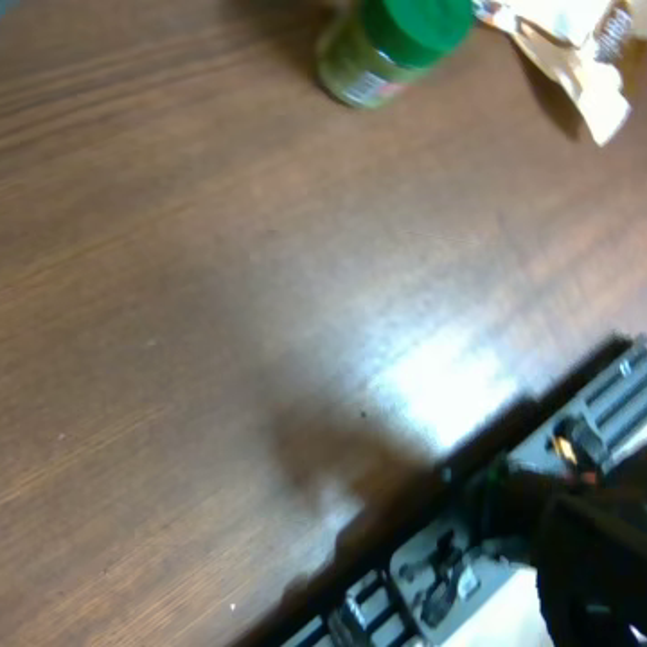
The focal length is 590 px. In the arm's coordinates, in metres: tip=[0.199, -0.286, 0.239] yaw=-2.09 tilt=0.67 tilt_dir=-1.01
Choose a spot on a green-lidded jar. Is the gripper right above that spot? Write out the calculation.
Green-lidded jar: pixel (383, 45)
Where the gripper would land: (90, 435)
Gap right in the picture ≈ 0.150 m
Gap up in the picture ≈ 0.229 m
Picture right, in the arm's axes = (cos(yaw), sin(yaw)) = (cos(-2.09), sin(-2.09)) = (-0.496, -0.868)
Picture up, in the arm's axes = (-sin(yaw), cos(yaw)) = (0.868, -0.496)
Move = gap right · picture right + gap up · picture up = 0.150 · (-0.496, -0.868) + 0.229 · (0.868, -0.496) = (0.124, -0.244) m
New position = tip + move = (0.199, -0.286) + (0.124, -0.244) = (0.323, -0.530) m
Length of the move = √(0.124² + (-0.244)²) = 0.274 m
Lined up (within 0.02 m)? 0.274 ≥ 0.02, so no
